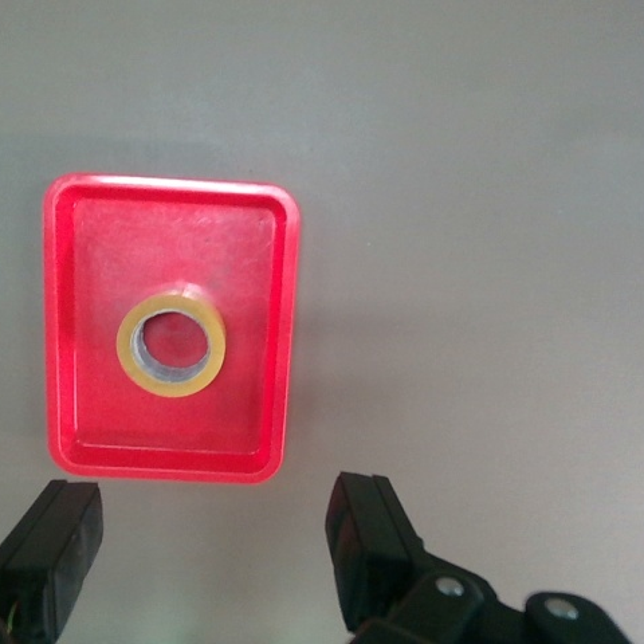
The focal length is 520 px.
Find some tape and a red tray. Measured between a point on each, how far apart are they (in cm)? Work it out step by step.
Tape: at (165, 381), depth ≈ 55.8 cm
Red tray: at (172, 271), depth ≈ 57.6 cm
Difference in the image plane ≈ 12.0 cm
Depth difference = 57.6 - 55.8 = 1.8 cm
Distance = sqrt(difference in the image plane^2 + depth difference^2) = sqrt(12.0^2 + 1.8^2) = 12.1 cm
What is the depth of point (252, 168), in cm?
55.4
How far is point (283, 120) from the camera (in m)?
0.544
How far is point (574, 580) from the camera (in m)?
0.657
